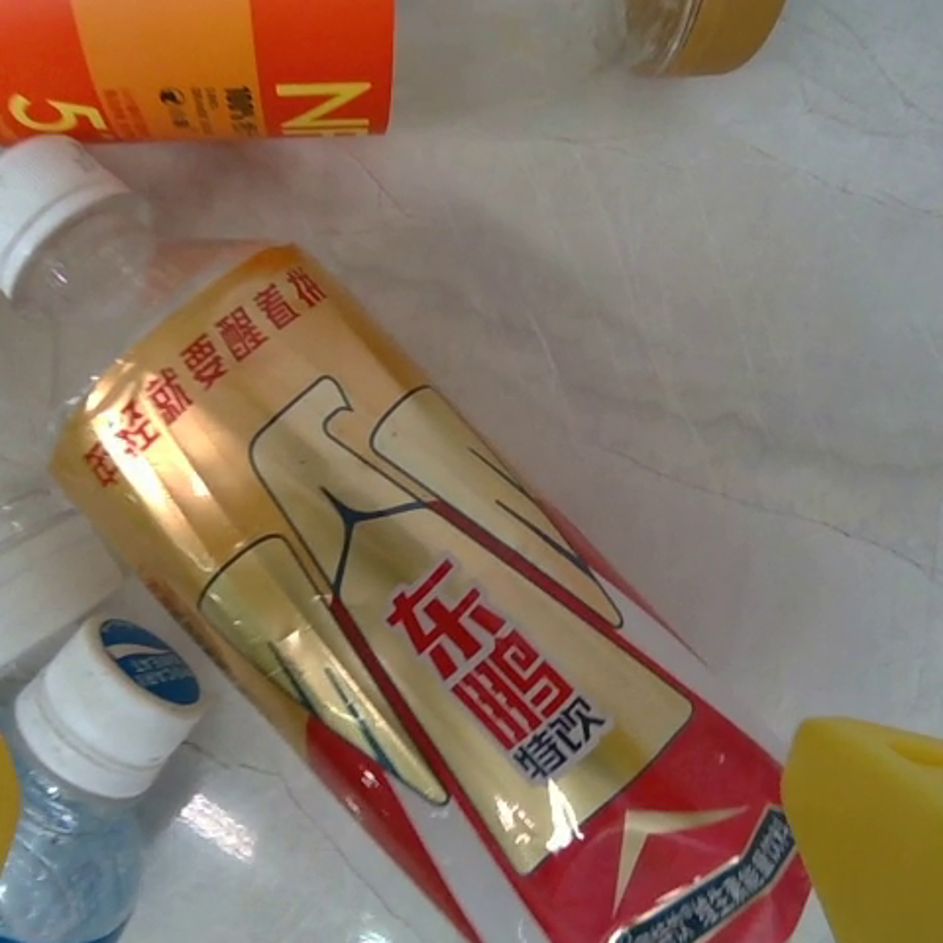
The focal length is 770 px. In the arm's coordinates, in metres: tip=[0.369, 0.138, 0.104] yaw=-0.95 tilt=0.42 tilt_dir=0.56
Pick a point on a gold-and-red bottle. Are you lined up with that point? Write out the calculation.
Gold-and-red bottle: pixel (413, 651)
Where the gripper would land: (391, 698)
Gap right in the picture ≈ 0.004 m
Gap up in the picture ≈ 0.007 m
Picture right, in the arm's axes = (cos(yaw), sin(yaw)) = (cos(-0.95), sin(-0.95)) = (0.582, -0.813)
Picture up, in the arm's axes = (-sin(yaw), cos(yaw)) = (0.813, 0.582)
Move = gap right × picture right + gap up × picture up = 0.004 × (0.582, -0.813) + 0.007 × (0.813, 0.582) = (0.008, 0.001) m
New position = tip + move = (0.369, 0.138) + (0.008, 0.001) = (0.377, 0.139) m
Distance to move = √(0.008² + 0.001²) = 0.008 m
Lined up (within 0.02 m)? 0.008 < 0.02, so yes
